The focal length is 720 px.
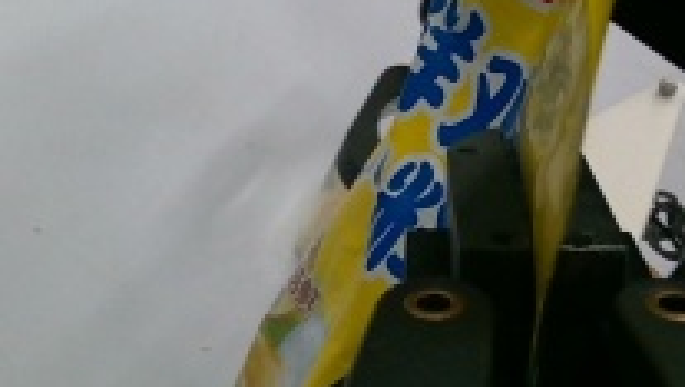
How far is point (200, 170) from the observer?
0.36 meters

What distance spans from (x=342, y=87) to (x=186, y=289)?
0.16 meters

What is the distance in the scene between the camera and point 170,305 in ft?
1.03

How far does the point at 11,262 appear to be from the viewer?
0.31m

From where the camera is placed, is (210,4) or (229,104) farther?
(210,4)

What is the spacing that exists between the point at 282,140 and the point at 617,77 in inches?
10.78

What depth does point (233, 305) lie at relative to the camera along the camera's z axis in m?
0.32

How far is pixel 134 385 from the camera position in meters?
0.29

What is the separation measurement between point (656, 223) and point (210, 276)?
0.28 metres

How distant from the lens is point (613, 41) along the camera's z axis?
1.773 feet

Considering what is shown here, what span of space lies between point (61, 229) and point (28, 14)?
128 mm

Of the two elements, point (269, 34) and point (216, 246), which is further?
point (269, 34)

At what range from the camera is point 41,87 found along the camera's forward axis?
14.14 inches

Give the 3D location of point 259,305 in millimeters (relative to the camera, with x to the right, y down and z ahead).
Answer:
(-35, 50, 326)

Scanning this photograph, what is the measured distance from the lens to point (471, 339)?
0.07 meters

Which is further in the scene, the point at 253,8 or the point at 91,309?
the point at 253,8

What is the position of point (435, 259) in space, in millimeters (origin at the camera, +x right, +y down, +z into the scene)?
(12, 9, 95)
